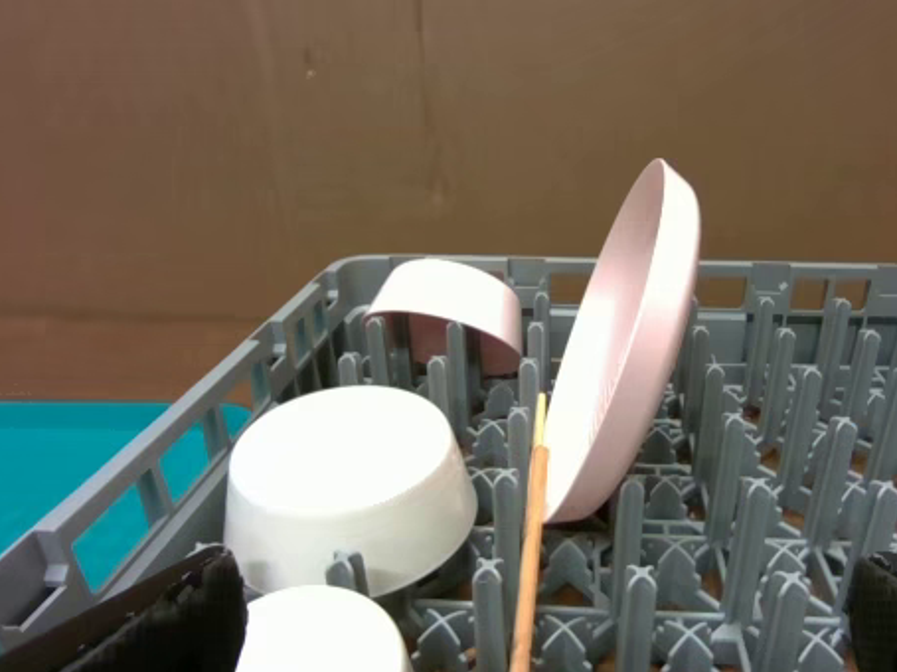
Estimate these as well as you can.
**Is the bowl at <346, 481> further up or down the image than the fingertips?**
up

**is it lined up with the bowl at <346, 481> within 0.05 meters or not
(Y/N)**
N

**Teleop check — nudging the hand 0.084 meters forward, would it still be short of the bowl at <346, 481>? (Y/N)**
Y

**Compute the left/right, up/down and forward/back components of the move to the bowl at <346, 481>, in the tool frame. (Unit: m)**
0.084 meters to the left / 0.089 meters down / 0.149 meters forward

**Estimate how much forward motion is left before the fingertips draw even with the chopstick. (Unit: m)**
roughly 0.169 meters

